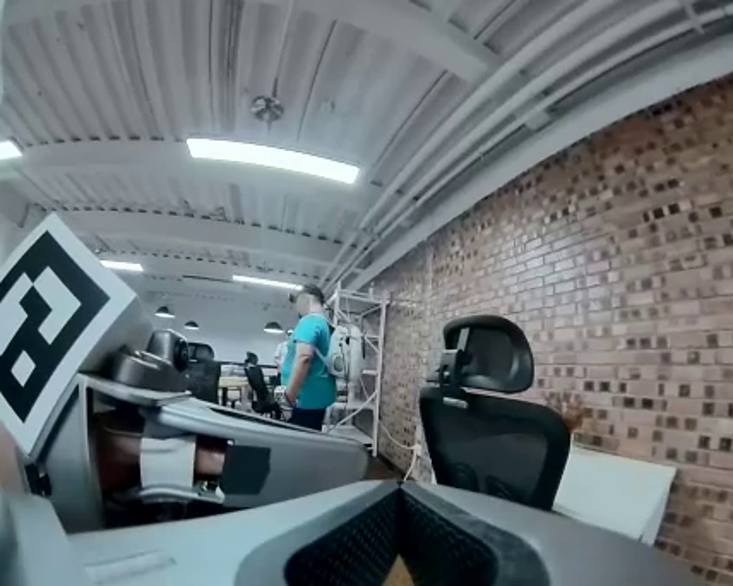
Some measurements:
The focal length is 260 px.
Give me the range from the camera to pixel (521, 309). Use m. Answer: About 1.310 meters.
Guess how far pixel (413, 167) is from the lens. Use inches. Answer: About 75.7 inches.
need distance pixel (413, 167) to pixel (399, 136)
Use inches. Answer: About 16.9 inches.
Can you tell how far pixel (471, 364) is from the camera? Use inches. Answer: About 22.4 inches.
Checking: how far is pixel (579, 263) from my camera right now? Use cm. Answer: About 102.9 centimeters.
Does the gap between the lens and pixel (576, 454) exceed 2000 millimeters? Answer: No.
